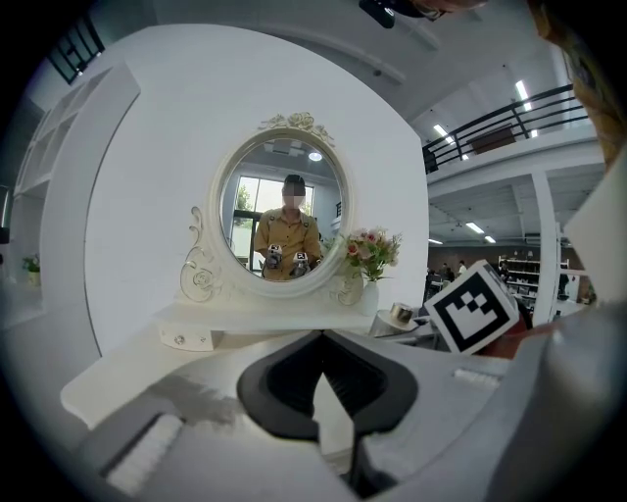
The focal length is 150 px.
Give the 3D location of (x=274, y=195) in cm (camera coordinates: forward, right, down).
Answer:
(48.6, -14.4, -20.1)

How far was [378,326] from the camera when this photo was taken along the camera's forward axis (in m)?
0.181

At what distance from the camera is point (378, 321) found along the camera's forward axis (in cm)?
18.5

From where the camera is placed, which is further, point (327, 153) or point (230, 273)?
point (327, 153)

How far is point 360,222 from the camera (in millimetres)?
570

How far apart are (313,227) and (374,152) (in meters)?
0.500

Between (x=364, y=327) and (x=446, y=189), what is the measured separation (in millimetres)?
2995

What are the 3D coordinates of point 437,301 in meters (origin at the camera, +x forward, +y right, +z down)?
(0.114, 0.116, 0.046)

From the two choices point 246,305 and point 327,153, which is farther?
point 327,153

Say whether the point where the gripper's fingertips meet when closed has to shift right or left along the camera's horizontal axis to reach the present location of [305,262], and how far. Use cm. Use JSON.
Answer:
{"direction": "left", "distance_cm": 4.6}

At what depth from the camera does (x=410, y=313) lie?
0.176 meters

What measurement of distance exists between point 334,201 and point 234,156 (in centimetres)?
39.7

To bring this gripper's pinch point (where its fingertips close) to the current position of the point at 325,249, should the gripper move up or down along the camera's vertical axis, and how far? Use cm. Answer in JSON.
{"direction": "up", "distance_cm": 6.7}

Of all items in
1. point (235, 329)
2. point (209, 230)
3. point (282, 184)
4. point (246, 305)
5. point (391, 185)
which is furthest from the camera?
point (391, 185)

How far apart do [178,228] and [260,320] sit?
0.390 m

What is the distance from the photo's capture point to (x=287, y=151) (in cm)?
49.3

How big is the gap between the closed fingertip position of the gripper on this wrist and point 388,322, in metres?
0.115

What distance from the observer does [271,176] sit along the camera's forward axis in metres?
0.481

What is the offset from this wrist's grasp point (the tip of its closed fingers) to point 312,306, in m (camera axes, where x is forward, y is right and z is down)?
(0.399, -0.022, 0.137)

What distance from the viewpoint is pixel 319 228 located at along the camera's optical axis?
1.760ft

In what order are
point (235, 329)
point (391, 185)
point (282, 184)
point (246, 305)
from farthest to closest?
point (391, 185) > point (282, 184) > point (246, 305) > point (235, 329)

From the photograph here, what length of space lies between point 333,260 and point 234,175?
1.491ft

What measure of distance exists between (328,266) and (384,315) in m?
0.335

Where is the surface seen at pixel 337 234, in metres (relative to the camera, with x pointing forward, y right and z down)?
(0.550, 0.081, -0.069)

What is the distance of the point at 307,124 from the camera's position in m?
0.464

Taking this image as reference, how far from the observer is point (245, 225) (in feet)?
1.491

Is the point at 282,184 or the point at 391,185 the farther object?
the point at 391,185
